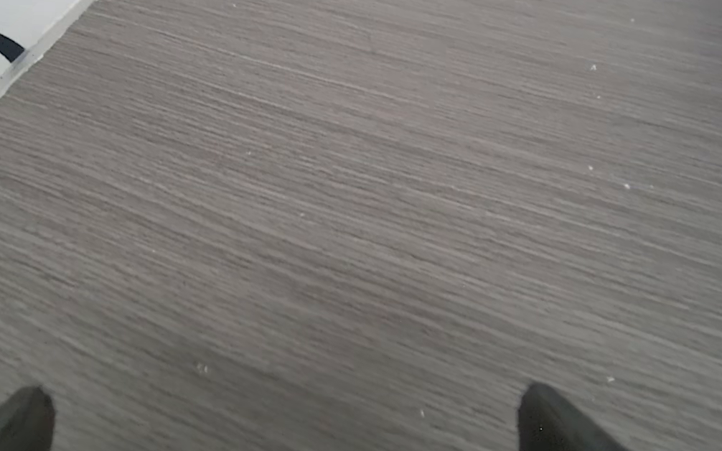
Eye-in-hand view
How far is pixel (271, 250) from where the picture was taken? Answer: 18.9cm
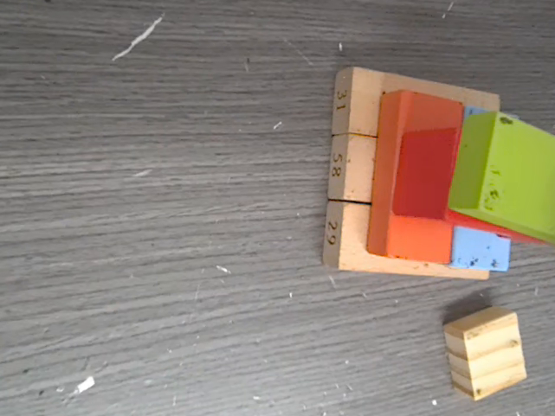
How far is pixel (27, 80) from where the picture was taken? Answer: 19.3cm
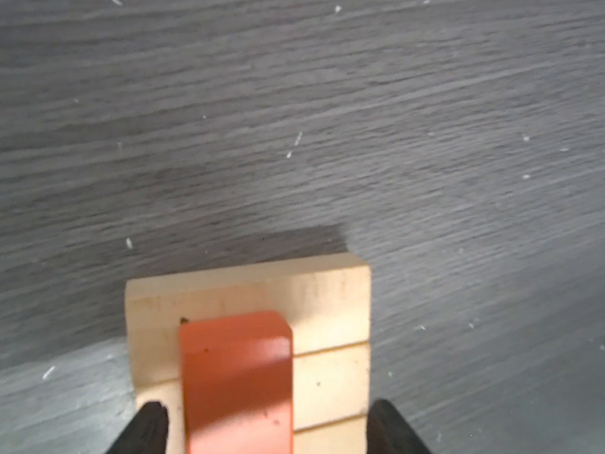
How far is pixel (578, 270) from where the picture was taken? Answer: 18.5cm
